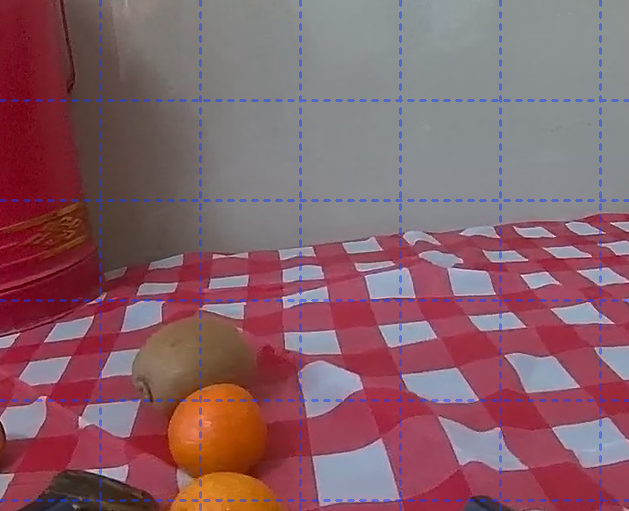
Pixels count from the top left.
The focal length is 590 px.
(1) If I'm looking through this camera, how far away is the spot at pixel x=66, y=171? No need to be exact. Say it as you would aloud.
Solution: Four hundred twenty-four millimetres.
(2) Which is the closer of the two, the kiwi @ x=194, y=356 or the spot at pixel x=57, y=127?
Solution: The kiwi @ x=194, y=356.
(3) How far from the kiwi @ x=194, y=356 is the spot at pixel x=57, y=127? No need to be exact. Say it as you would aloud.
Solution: Two hundred fifty-seven millimetres.
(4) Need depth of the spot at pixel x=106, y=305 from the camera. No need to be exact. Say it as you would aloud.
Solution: Four hundred seventeen millimetres.
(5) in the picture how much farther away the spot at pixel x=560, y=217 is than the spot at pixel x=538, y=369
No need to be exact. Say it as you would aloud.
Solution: Two hundred eighty-eight millimetres.
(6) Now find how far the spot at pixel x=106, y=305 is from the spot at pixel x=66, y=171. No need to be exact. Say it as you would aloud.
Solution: One hundred eight millimetres.
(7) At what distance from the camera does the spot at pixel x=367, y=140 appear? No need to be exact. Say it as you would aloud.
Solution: Five hundred thirty-nine millimetres.
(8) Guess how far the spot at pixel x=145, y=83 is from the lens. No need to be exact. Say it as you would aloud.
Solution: Five hundred seven millimetres.
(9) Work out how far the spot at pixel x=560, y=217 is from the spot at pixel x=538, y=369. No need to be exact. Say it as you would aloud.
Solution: Three hundred thirty-three millimetres.
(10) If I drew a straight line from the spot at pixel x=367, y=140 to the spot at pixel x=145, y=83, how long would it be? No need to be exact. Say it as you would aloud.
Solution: Two hundred six millimetres.
